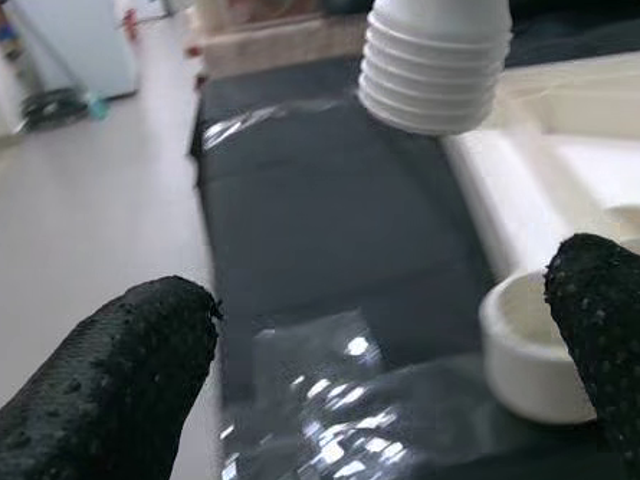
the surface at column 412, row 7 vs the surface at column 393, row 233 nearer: surface at column 412, row 7
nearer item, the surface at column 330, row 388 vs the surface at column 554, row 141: surface at column 330, row 388
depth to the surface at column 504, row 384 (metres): 0.222
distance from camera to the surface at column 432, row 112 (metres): 0.214
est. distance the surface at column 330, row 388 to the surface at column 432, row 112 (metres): 0.125
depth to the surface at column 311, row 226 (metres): 0.388
